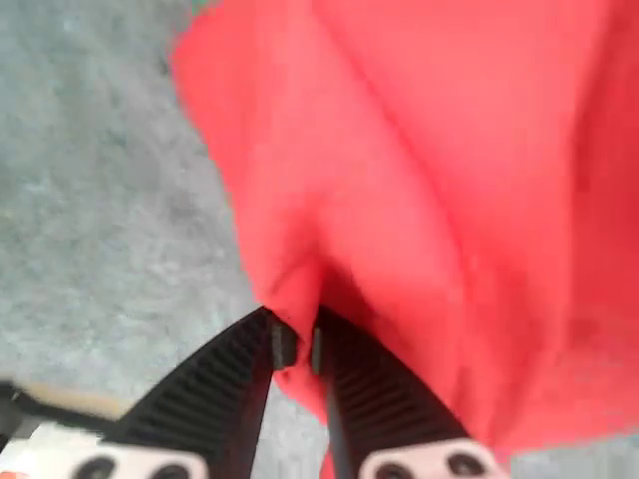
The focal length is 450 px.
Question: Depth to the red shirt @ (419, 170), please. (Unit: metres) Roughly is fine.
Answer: Roughly 0.10 m.

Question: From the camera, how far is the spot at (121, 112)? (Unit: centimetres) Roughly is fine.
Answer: Roughly 10 cm.

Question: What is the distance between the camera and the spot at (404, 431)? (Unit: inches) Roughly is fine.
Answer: Roughly 3 in.

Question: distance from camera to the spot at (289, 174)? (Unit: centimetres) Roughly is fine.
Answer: Roughly 10 cm.

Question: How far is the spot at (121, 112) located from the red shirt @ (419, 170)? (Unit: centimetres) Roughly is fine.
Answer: Roughly 7 cm.

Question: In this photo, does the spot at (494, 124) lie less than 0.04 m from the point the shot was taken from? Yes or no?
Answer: No.

